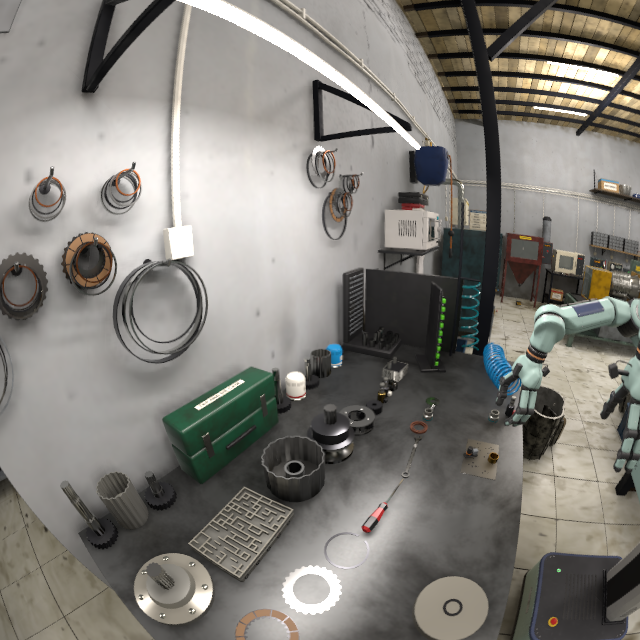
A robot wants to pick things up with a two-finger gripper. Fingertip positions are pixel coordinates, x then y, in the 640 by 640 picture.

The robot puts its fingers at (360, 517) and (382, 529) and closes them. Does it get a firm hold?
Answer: Yes

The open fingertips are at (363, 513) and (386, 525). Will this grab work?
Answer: Yes

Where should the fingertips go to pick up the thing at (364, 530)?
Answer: [[369, 508], [389, 518]]

